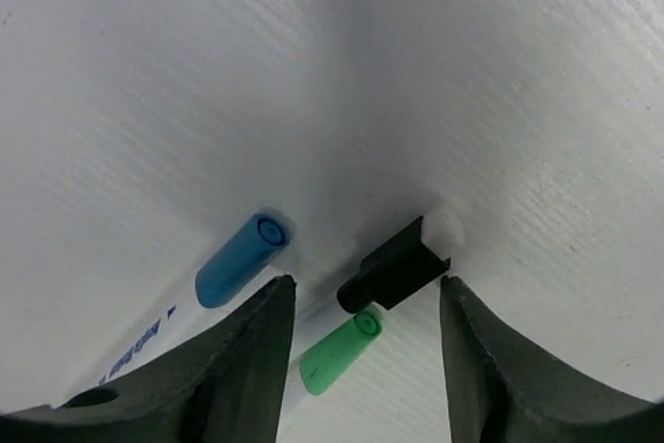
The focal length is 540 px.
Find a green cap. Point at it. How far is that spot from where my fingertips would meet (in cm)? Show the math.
Where the fingertips would meet: pixel (374, 287), depth ~ 14.8 cm
Green cap: pixel (330, 358), depth ~ 15.7 cm
Forward = object depth - fingertip depth = 15.7 - 14.8 = 0.9 cm
Right of the fingertips ~ -1.4 cm
Down from the fingertips ~ 2.3 cm
Distance = sqrt(forward**2 + right**2 + down**2) = sqrt(0.9**2 + (-1.4)**2 + 2.3**2) = 2.8 cm
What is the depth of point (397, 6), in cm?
11.5
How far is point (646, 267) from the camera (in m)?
0.14
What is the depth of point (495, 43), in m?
0.12
